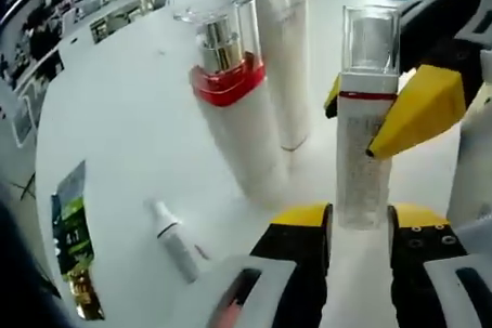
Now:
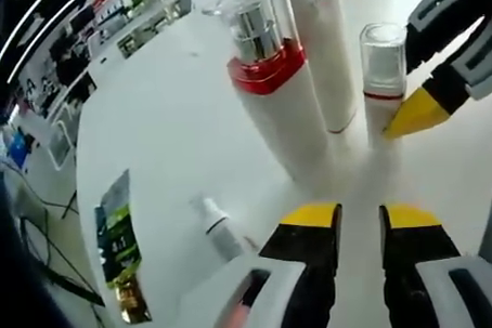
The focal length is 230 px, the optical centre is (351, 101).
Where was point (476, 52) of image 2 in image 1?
moved
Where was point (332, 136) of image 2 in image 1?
[285, 154]
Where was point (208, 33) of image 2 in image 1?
[177, 33]
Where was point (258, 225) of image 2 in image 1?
[209, 235]
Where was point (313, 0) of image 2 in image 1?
[280, 19]
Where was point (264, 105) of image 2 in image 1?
[221, 117]
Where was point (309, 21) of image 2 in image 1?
[273, 38]
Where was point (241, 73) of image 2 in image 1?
[202, 81]
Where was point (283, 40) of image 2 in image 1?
[245, 54]
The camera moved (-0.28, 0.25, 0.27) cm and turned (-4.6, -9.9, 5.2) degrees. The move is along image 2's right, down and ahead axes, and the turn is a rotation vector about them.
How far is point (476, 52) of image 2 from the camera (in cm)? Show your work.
In image 1: it moved, so can't triangulate
Depth ~ 12.4 cm
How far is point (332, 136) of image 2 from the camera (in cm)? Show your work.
In image 1: (285, 154)
Lens distortion: small
Without the rotation = (285, 154) rotated by (4.6, 9.9, -5.2) degrees = (331, 137)
Parallax in x = 331 - 332 = -1 px, too small to triangulate
Depth ~ 23.2 cm
